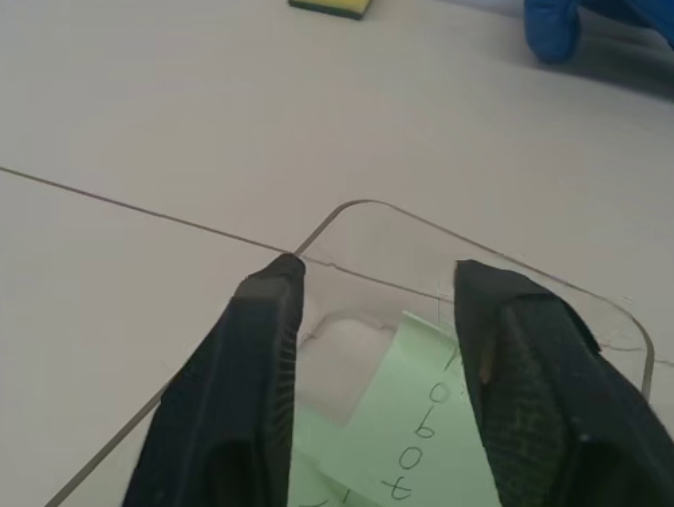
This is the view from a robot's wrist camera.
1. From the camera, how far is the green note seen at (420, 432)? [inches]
The green note seen at (420, 432) sits about 7.0 in away.
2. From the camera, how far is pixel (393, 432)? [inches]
Pixel (393, 432) sits about 6.9 in away.
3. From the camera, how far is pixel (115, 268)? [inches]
Pixel (115, 268) sits about 8.4 in away.
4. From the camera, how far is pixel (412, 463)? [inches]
Pixel (412, 463) sits about 6.7 in away.
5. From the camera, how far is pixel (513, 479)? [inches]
Pixel (513, 479) sits about 2.8 in away.
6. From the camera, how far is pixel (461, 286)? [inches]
Pixel (461, 286) sits about 3.6 in away.
